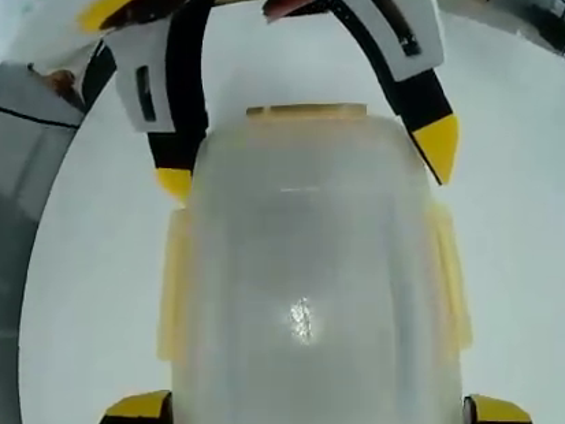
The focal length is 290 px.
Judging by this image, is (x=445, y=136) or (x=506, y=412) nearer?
(x=506, y=412)

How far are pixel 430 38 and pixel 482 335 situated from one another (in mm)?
174

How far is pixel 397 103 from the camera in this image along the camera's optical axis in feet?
0.32

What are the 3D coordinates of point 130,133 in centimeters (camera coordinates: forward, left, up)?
(26.5, 15.8, 8.7)

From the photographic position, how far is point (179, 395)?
0.09m

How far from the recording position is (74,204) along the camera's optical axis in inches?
9.08

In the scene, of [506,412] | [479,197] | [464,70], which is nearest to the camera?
[506,412]

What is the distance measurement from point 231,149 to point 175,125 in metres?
0.03

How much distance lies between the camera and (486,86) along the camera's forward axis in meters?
0.27

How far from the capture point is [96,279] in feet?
0.62

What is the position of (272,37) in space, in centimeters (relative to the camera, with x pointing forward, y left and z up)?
(33.0, 1.8, 23.1)

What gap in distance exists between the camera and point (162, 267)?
18.8cm

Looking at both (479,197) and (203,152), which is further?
(479,197)

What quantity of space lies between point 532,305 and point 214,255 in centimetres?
21.8

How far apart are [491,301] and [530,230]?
8.1 cm

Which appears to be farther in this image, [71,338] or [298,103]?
[298,103]

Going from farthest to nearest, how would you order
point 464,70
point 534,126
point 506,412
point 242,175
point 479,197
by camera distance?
1. point 464,70
2. point 534,126
3. point 479,197
4. point 242,175
5. point 506,412

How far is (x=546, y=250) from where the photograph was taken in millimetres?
163

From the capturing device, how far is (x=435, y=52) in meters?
0.08

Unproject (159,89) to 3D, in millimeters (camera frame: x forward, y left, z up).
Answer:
(106, 52, 53)

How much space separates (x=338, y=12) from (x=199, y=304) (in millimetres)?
122

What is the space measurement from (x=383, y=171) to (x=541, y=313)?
170mm

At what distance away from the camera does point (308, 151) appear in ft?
0.43
